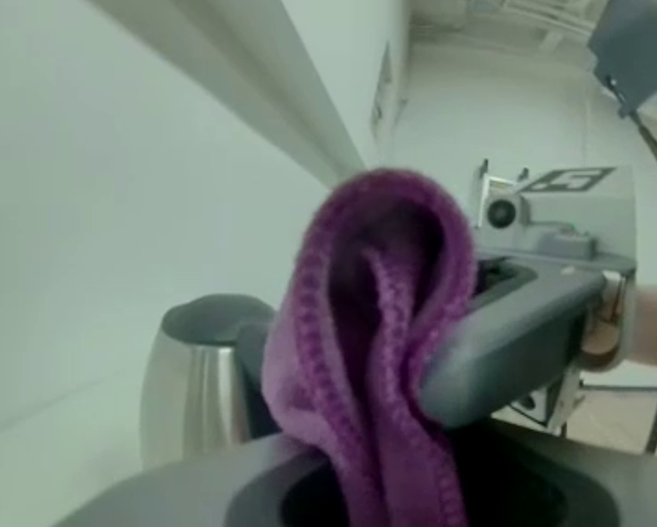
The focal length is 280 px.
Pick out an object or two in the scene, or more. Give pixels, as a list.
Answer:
- kettle (197,373)
- cloth (383,373)

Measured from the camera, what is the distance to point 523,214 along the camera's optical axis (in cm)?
14.1

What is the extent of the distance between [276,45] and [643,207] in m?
2.937

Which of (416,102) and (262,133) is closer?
(262,133)

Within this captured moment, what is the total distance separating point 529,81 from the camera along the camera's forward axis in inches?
67.75

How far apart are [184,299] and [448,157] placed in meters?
2.004

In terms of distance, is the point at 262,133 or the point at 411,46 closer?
the point at 262,133

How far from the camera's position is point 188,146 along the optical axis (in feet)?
1.801

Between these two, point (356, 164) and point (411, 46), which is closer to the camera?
point (356, 164)

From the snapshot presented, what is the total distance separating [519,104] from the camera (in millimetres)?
1759

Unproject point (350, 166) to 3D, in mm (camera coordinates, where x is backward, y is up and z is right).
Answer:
(-1419, 501, 100)

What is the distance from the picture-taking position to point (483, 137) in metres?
1.858

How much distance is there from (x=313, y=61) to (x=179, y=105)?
318mm

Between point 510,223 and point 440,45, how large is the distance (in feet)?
8.727

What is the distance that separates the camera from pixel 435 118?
1952 mm

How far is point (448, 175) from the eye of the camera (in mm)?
1939

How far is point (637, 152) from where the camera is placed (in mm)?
1444

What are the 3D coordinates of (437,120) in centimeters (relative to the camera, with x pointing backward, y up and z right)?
(-194.9, 114.6, 79.2)
